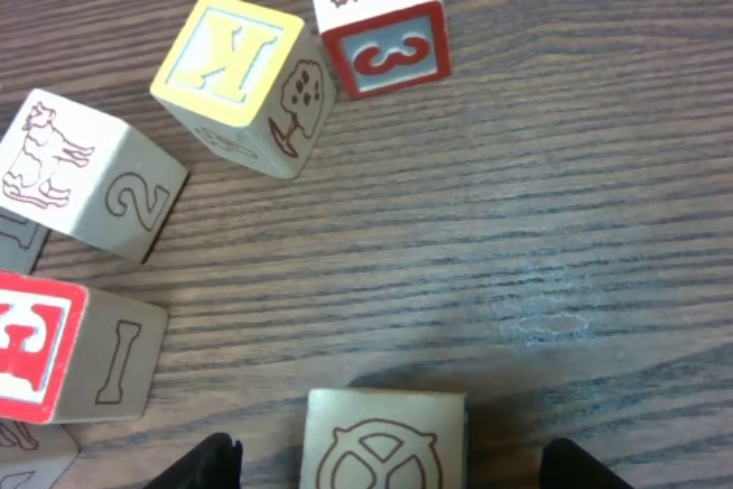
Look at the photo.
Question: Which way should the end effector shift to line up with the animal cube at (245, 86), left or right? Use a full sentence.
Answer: Relative to my fingers, the animal cube at (245, 86) is on my left.

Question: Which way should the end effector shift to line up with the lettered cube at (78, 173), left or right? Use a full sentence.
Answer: Relative to my fingers, the lettered cube at (78, 173) is on my left.

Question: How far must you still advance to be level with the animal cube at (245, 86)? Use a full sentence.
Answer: The forward offset of the animal cube at (245, 86) from the gripper's fingertips along the approach axis is 5.1 centimeters.

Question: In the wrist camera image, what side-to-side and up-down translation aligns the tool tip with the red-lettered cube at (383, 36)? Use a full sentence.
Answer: Pointing the fingers straight at the red-lettered cube at (383, 36) calls for a shift of 0.5 centimeters to the left and 7.4 centimeters up.

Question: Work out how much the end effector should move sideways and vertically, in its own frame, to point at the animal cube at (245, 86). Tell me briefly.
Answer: Go 3.7 centimeters to the left and 6.3 centimeters up.

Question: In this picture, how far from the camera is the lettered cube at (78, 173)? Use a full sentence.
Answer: The lettered cube at (78, 173) appears at a camera distance of 11.7 centimeters.

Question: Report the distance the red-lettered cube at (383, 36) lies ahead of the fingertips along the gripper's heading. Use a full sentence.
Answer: Depth-wise, along the approach, the red-lettered cube at (383, 36) lies in front of the fingers by 6.4 centimeters.

